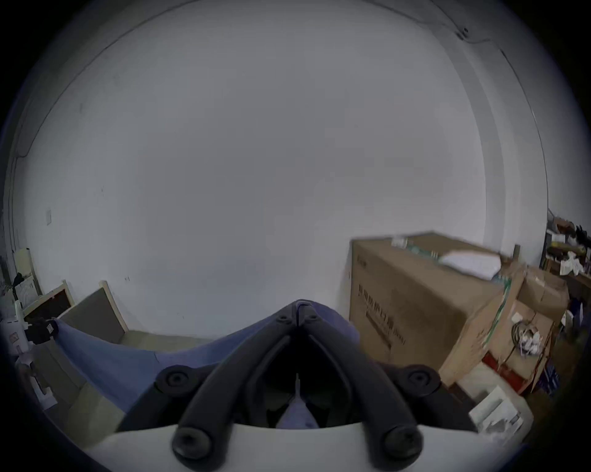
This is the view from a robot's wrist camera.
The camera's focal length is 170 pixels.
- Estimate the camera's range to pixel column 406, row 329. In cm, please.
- 38.0 cm
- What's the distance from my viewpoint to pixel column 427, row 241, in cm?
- 71.2 cm
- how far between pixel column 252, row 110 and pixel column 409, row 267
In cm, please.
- 84.9 cm
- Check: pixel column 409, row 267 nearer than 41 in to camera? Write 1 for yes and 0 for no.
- 1
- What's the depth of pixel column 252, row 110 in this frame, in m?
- 0.623 m
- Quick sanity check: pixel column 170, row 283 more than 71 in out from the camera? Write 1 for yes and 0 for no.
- 0
